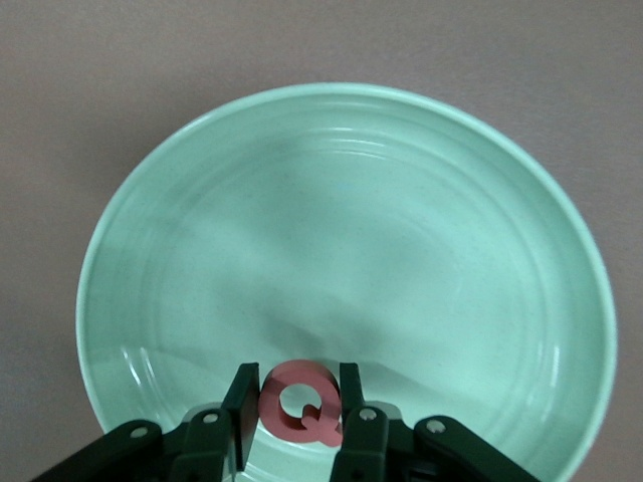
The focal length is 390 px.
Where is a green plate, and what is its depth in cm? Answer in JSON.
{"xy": [151, 251], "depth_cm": 15.6}
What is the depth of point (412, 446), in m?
0.108
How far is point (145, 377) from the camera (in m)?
0.168
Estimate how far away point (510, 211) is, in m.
0.140
